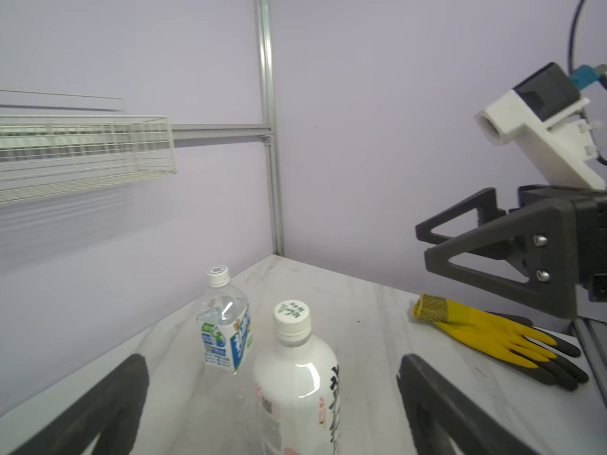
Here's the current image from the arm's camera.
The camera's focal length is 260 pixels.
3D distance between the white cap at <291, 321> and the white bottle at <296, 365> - 1.3 in
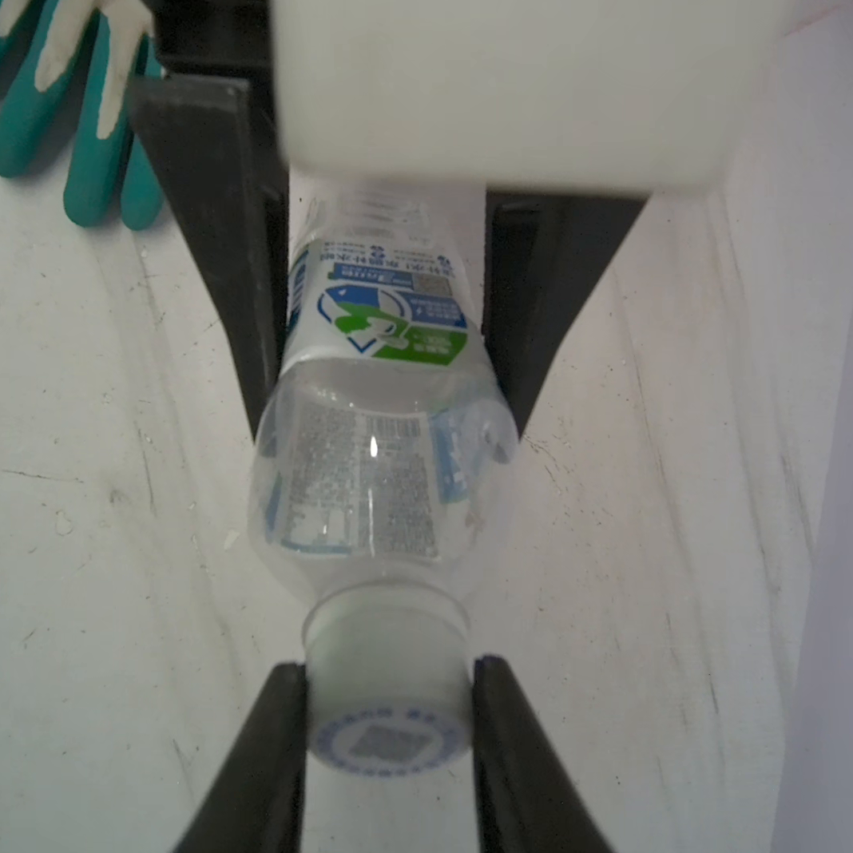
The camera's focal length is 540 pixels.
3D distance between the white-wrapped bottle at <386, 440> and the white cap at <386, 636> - 1.3 in
